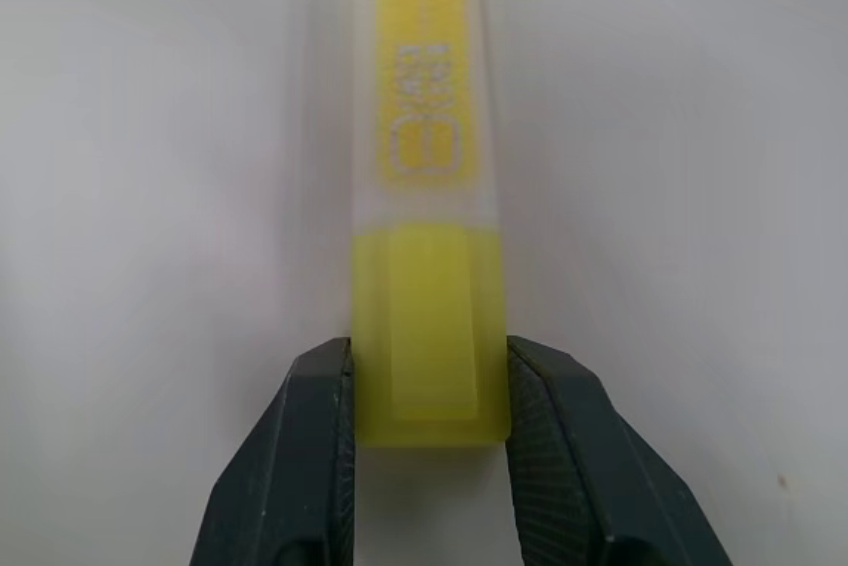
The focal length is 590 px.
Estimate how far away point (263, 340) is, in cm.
10.6
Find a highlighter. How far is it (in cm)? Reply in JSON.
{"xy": [429, 247], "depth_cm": 8.8}
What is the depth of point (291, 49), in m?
0.116
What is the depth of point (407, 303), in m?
0.087
